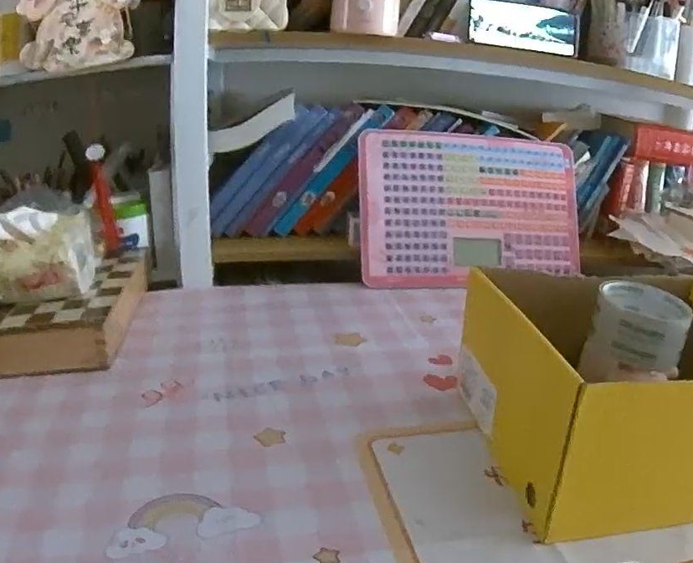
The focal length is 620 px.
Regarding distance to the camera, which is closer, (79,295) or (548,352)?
(548,352)

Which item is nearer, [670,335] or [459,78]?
[670,335]

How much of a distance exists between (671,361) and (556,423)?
0.566ft

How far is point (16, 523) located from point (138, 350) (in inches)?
11.13

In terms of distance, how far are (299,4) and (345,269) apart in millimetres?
386

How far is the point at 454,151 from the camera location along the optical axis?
86.2cm

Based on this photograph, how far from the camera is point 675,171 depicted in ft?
3.227

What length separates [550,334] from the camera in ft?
1.805

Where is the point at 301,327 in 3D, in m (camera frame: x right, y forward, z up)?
(-0.050, 0.697, -0.051)

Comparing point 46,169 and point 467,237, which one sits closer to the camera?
point 467,237

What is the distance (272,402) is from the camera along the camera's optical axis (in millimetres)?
534

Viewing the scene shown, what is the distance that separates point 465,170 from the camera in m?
0.860

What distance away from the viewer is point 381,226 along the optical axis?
83.3 centimetres

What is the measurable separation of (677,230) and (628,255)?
0.091 metres

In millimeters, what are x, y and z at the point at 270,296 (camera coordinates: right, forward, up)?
(-95, 787, -18)

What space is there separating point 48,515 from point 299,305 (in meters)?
0.425

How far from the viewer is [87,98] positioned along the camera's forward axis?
999mm

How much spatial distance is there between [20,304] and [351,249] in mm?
438

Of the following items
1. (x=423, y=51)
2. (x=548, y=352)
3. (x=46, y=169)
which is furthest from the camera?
(x=46, y=169)

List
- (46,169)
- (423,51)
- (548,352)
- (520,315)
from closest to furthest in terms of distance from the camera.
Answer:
(548,352) < (520,315) < (423,51) < (46,169)

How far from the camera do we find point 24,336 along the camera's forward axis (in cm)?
57.0

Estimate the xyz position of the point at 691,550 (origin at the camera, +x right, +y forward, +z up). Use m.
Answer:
(0.235, 0.350, -0.174)

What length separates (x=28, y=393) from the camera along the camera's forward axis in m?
0.547
